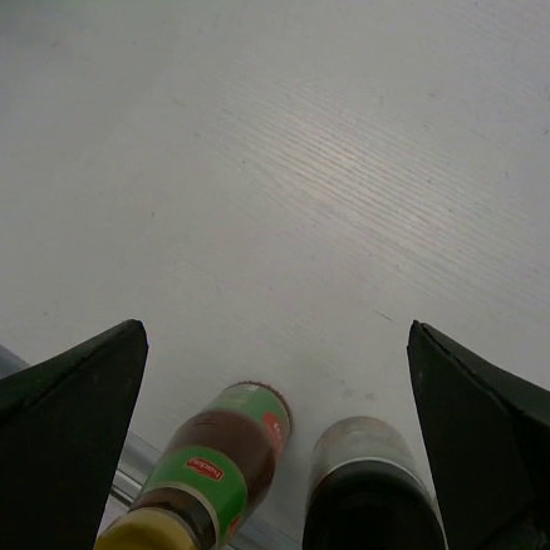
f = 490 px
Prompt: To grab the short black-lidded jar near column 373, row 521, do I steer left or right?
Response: Right, no doubt.

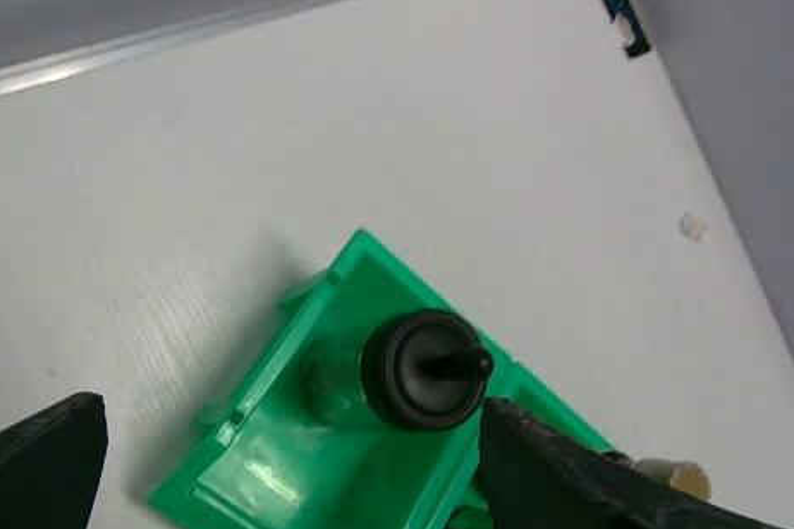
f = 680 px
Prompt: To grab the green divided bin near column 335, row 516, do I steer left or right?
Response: Right, no doubt.

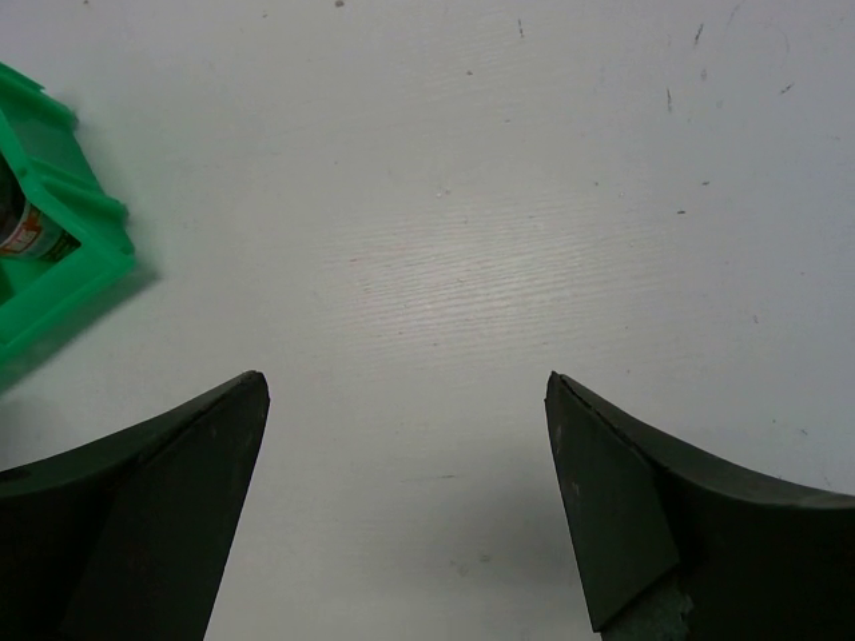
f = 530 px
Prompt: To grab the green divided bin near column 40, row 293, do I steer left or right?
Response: Left, no doubt.

